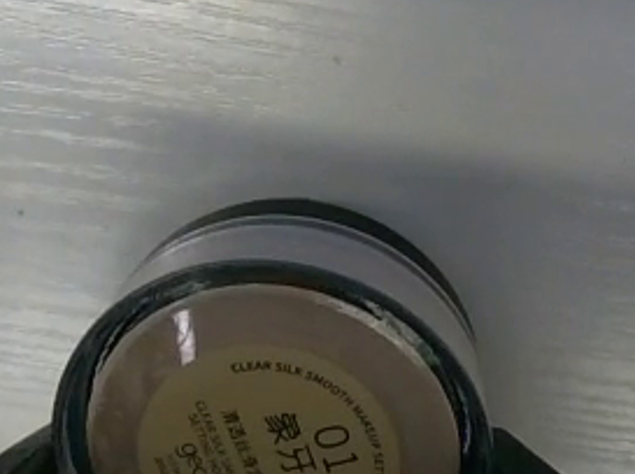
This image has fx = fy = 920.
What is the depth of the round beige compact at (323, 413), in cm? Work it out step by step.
Actual size ~ 5.6 cm
Endpoints: (62, 465), (475, 384)
Size in pixels = sqrt((475 - 62)**2 + (465 - 384)**2) = 421 px
Depth = focal length * actual size / size in pixels = 920 * 5.6 / 421 = 12.2 cm
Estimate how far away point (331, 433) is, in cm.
11.8
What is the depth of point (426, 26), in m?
0.127
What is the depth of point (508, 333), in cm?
14.4
